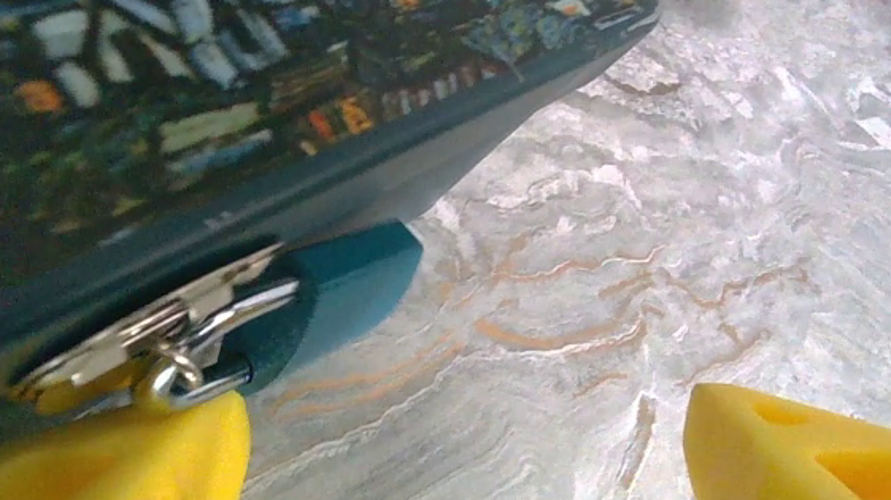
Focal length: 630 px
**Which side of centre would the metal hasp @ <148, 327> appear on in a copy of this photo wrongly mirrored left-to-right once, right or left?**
right

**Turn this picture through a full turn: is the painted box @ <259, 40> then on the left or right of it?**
left

